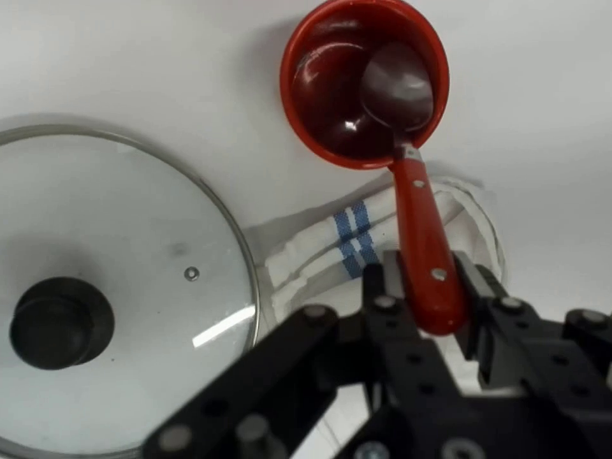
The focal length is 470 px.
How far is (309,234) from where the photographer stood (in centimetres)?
32.7

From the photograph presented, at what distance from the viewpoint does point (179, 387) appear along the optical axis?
35.2 centimetres

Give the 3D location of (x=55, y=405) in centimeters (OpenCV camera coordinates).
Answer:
(-18.0, 12.7, 34.8)

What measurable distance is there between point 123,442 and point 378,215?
25.3 centimetres

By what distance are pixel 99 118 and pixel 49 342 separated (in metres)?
0.14

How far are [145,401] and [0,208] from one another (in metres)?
0.17

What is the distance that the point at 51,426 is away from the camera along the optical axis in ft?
1.15

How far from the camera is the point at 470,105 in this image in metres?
0.34

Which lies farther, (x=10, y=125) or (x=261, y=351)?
(x=10, y=125)

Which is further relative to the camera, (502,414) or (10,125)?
(10,125)

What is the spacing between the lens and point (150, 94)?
32.0 centimetres

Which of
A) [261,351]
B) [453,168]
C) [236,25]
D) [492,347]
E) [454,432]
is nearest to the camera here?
[454,432]

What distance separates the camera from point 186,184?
0.33m

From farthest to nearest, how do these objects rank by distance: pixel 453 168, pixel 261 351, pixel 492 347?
pixel 453 168, pixel 492 347, pixel 261 351

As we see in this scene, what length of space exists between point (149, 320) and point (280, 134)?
16.2 cm

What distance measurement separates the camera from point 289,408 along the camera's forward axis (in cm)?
10.1

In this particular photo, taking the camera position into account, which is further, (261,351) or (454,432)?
(261,351)

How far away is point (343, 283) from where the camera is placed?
0.34 m

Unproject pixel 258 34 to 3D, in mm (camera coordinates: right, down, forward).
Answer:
(-32, -131, 318)

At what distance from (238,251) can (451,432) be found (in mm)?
274

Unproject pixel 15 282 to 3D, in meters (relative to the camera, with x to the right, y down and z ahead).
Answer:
(-0.197, 0.036, 0.332)

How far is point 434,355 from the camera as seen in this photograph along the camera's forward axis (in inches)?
3.83

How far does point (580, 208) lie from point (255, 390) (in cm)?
34.9
